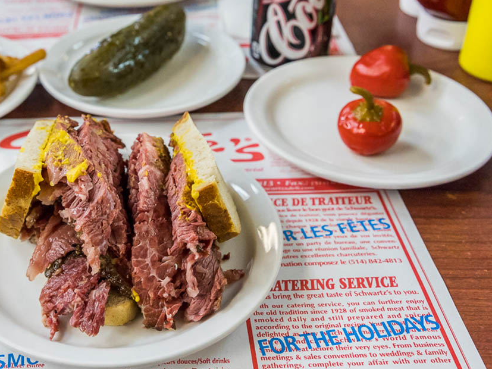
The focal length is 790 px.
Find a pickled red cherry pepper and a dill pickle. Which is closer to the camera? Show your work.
Pickled red cherry pepper: pixel (369, 124), depth: about 53.3 cm
Dill pickle: pixel (129, 53), depth: about 63.8 cm
Comparison: 53.3 < 63.8
Closer: pickled red cherry pepper
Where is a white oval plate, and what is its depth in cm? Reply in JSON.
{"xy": [121, 345], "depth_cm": 42.5}
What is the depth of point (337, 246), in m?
0.492
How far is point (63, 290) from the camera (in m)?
0.434
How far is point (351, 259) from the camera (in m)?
0.482
